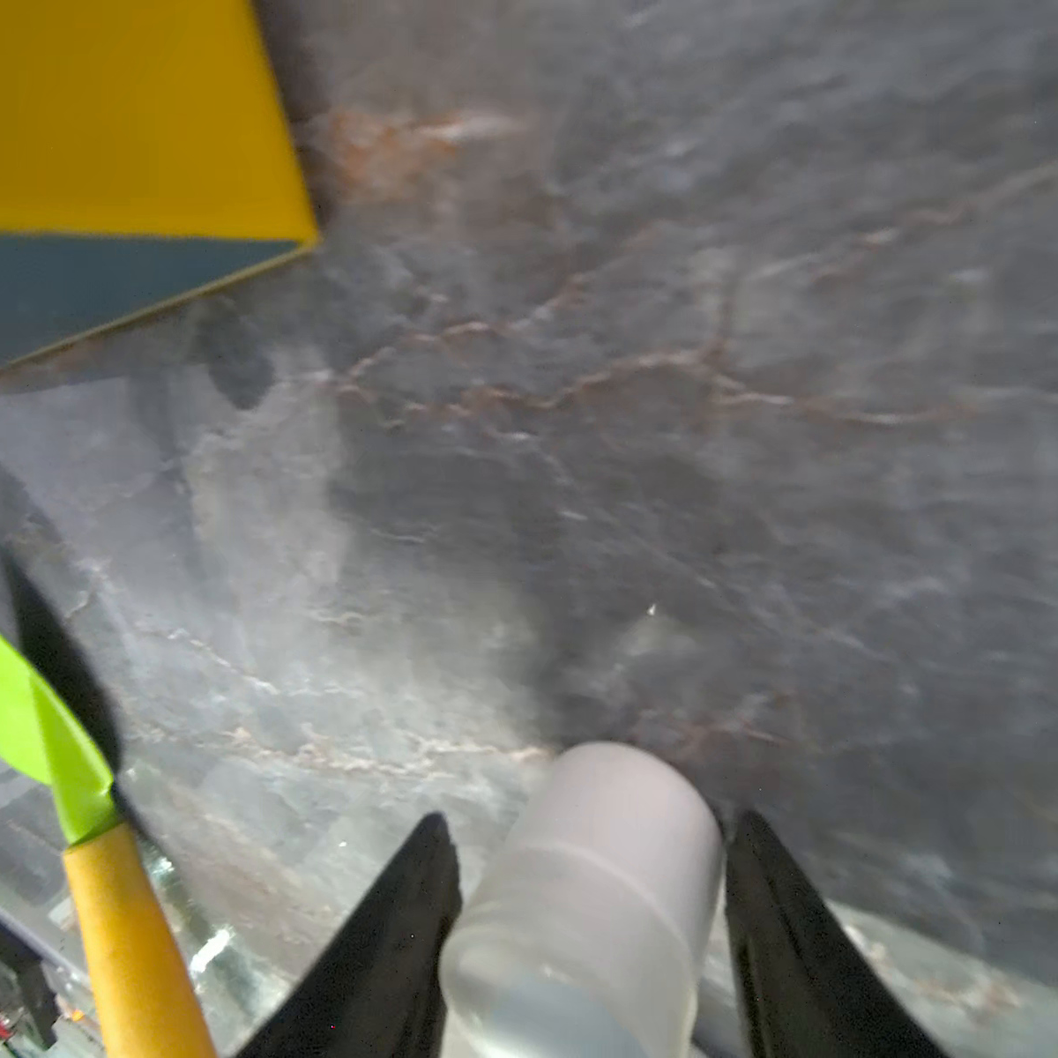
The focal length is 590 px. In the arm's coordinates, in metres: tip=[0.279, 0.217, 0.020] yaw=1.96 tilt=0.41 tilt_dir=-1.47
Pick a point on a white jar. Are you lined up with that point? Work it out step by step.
White jar: pixel (573, 953)
Where the gripper would land: (586, 856)
Offset right in the picture ≈ 0.007 m (measured in the arm's xy plane; from this camera angle, the point appears left of the landing spot)
Offset up in the picture ≈ 0.008 m (measured in the arm's xy plane; from this camera angle, the point appears below the landing spot)
Picture right, in the arm's axes = (cos(yaw), sin(yaw)) = (cos(1.96), sin(1.96)) = (-0.379, 0.925)
Picture up, in the arm's axes = (-sin(yaw), cos(yaw)) = (-0.925, -0.379)
Move = offset right × picture right + offset up × picture up = 0.007 × (-0.379, 0.925) + 0.008 × (-0.925, -0.379) = (-0.010, 0.003) m
Target = tip + move = (0.279, 0.217) + (-0.010, 0.003) = (0.269, 0.220) m
Length of the move = √((-0.010)² + 0.003²) = 0.010 m
Lined up (within 0.02 m)? 0.010 < 0.02, so yes
